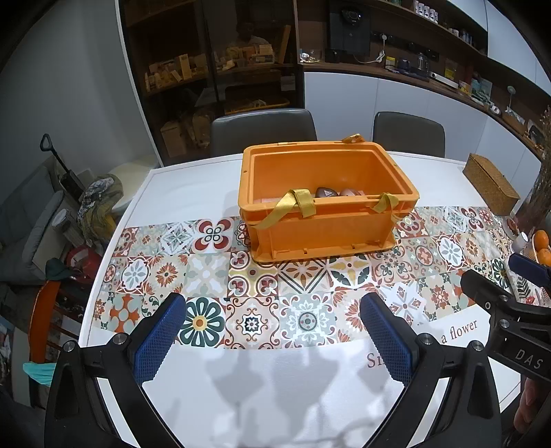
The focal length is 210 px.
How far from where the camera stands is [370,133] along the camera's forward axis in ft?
3.28

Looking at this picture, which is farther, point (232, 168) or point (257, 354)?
point (232, 168)

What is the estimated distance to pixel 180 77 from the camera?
0.80 metres

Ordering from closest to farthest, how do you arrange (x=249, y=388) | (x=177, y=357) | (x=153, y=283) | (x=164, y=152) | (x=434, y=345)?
(x=434, y=345)
(x=249, y=388)
(x=177, y=357)
(x=153, y=283)
(x=164, y=152)

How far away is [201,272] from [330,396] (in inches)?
12.69

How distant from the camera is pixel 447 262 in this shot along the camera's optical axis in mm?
354

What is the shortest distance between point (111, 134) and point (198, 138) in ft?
2.74

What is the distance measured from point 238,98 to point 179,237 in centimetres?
112.4

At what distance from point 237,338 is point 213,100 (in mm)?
1580

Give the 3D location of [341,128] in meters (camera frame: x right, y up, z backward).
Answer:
(0.362, 0.561, -0.976)

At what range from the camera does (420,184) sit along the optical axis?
1.732 feet

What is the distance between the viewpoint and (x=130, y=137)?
1.23 metres

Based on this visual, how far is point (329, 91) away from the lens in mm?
823

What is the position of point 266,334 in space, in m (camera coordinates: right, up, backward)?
(-0.011, -0.161, -0.314)

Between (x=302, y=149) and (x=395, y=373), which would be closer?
(x=395, y=373)

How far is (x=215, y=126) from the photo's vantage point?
65.5 centimetres

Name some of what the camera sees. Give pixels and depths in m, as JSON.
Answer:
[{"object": "orange plastic crate", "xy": [327, 220], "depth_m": 0.322}, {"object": "tiled worktop", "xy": [214, 272], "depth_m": 0.395}, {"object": "patterned tile runner", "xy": [240, 286], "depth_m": 0.373}]

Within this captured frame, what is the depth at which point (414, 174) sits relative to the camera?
1.849 ft
